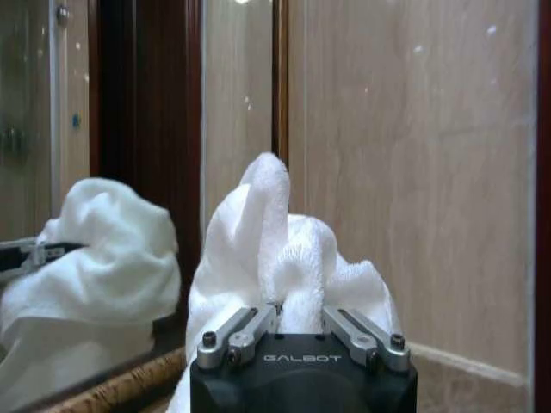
<question>which is nearer, point x=447, y=54 or the towel at pixel x=275, y=249</question>
<answer>the towel at pixel x=275, y=249</answer>
<question>Point x=508, y=356 is how far from the camera (millimetres)?</question>
<answer>429 millimeters</answer>
<question>Which is the far one, point x=27, y=35 or point x=462, y=226?</question>
<answer>point x=27, y=35</answer>
<question>camera to point x=23, y=73 distance pls
Measure in millimetres.</question>
<answer>616 millimeters</answer>
<question>Determine whether point x=520, y=197 is positioned at a distance of less than 170 millimeters from the camera. (Y/N)</question>
<answer>N</answer>
<question>Depth of point x=535, y=134 from the viewer (millimetres)?</question>
<answer>410 millimeters</answer>
<question>What distance separates point x=447, y=54 from the towel at pixel x=275, y=249 (millimetres)?</question>
<answer>475 millimeters</answer>
